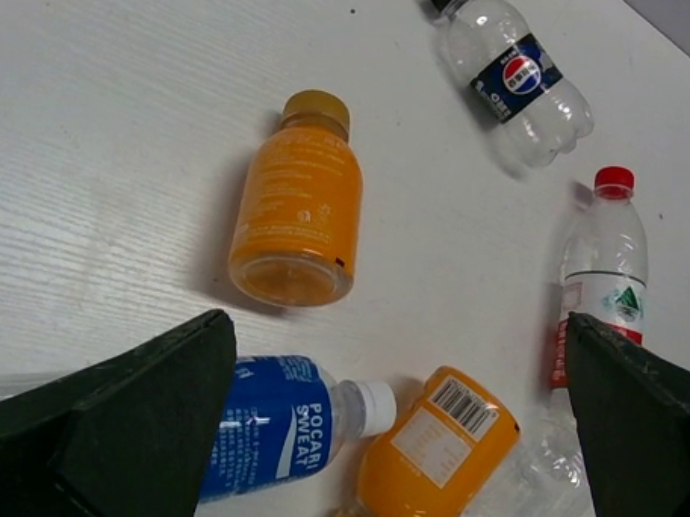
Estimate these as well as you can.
**Sweeping your eyes across the image from left to right, which do you reach first, the dark label at (522,71) or the white-capped bottle at (289,417)?
A) the white-capped bottle B) the dark label**
A

**Sharing only one half of the picture, left or right, which half would mostly leave out the dark label at (522,71)?
A) left B) right**
A

